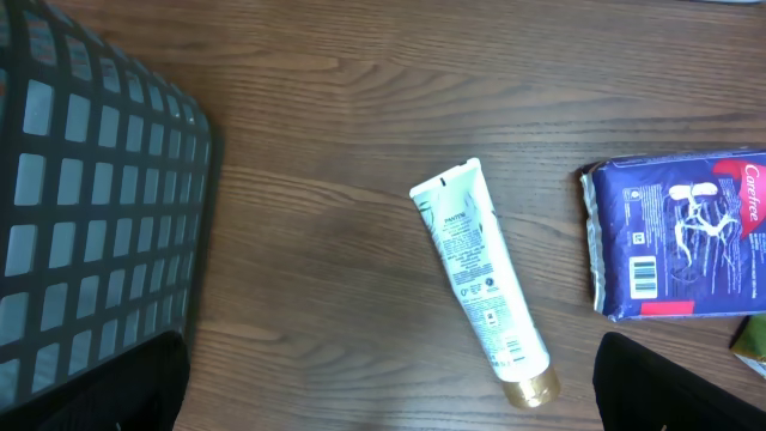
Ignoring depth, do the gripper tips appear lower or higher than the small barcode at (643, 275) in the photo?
lower
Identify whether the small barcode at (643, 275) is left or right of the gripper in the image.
right
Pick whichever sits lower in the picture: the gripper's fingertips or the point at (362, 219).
the gripper's fingertips
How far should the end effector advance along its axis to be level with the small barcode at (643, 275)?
around 17.8 centimeters
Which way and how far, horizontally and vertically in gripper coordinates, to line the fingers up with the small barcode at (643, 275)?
20.1 centimeters to the right / 10.0 centimeters down
